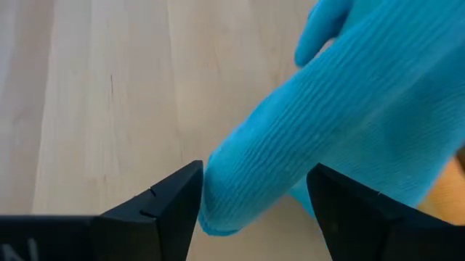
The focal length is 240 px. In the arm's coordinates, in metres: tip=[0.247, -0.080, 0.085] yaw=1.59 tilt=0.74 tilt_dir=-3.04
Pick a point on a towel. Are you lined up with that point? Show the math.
Towel: pixel (320, 138)
Spot straight below the gripper: (256, 173)
Offset right in the picture ≈ 0.022 m
Offset up in the picture ≈ 0.005 m
Picture right, in the arm's axes = (cos(yaw), sin(yaw)) = (cos(1.59), sin(1.59)) = (-0.019, 1.000)
Picture up, in the arm's axes = (-sin(yaw), cos(yaw)) = (-1.000, -0.019)
Move = offset right × picture right + offset up × picture up = 0.022 × (-0.019, 1.000) + 0.005 × (-1.000, -0.019) = (-0.005, 0.022) m
Goal = tip + move = (0.247, -0.080) + (-0.005, 0.022) = (0.242, -0.058) m
Length of the move = √((-0.005)² + 0.022²) = 0.023 m
Lined up (within 0.02 m)? 0.023 ≥ 0.02, so no
